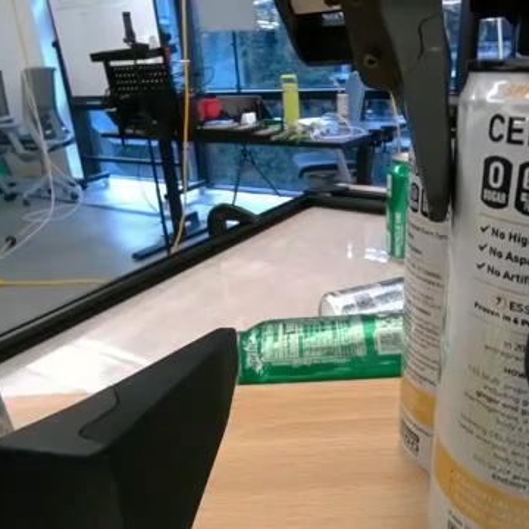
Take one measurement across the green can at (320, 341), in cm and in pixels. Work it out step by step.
Physical size: about 4.1 cm
Endpoints: (319, 318), (322, 380)
Size in the image = sqrt((322 - 319)^2 + (380 - 318)^2) = 62 px
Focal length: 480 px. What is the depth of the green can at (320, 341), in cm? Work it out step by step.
Depth = focal length * physical size / size in the image = 480 * 4.1 / 62 = 31.7 cm
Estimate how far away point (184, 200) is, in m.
3.107
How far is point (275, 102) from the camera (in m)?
2.786
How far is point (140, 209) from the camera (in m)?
3.780
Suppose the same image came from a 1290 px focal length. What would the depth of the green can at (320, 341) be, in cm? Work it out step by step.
Depth = focal length * physical size / size in the image = 1290 * 4.1 / 62 = 85.3 cm
